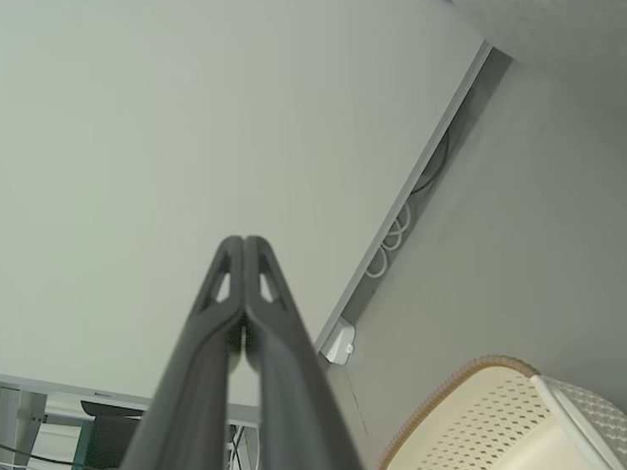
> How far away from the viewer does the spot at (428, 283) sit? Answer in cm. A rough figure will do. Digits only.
79
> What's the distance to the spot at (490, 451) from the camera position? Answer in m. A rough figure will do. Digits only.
0.55
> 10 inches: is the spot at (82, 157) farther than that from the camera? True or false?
True
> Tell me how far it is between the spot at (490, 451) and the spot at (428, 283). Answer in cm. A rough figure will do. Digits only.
30
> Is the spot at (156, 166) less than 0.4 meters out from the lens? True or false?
False
